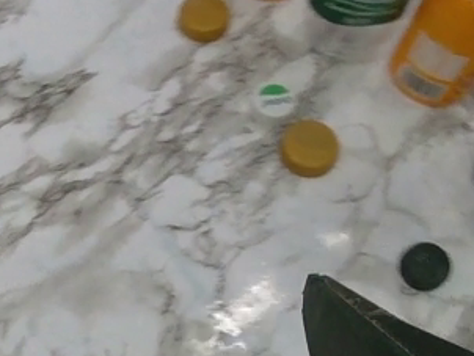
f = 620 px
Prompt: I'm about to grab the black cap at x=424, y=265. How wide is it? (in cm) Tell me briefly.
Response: Maybe 3.1cm.

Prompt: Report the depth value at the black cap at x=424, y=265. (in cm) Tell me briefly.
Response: 37.9cm from the camera.

